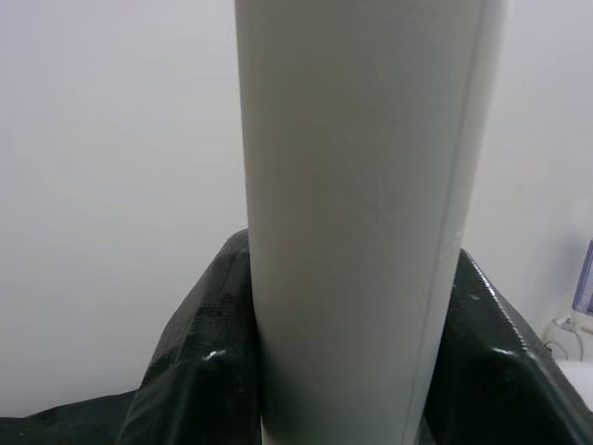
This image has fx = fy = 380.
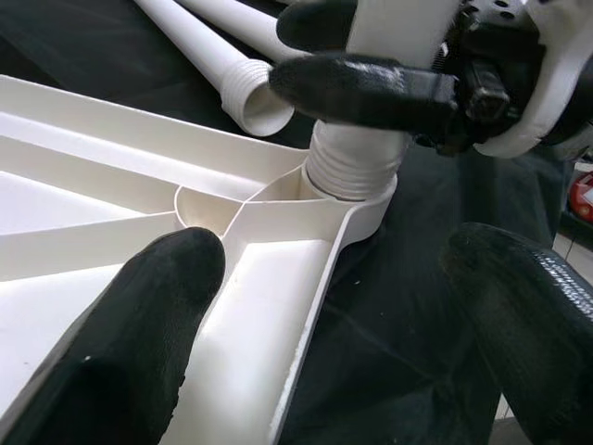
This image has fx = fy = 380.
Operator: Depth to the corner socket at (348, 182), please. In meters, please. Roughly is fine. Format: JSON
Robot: {"result_m": 0.19}
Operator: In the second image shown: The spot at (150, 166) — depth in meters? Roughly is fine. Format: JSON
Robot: {"result_m": 0.23}
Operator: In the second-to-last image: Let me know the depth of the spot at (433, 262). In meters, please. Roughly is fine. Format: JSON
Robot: {"result_m": 0.06}
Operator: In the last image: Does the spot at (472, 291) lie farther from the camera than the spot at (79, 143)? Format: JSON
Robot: {"result": false}
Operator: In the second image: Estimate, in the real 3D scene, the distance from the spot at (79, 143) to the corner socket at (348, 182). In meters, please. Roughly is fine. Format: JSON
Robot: {"result_m": 0.18}
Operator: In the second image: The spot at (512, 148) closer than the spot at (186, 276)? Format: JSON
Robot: {"result": false}
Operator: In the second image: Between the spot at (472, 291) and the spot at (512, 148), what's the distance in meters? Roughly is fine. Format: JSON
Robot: {"result_m": 0.09}
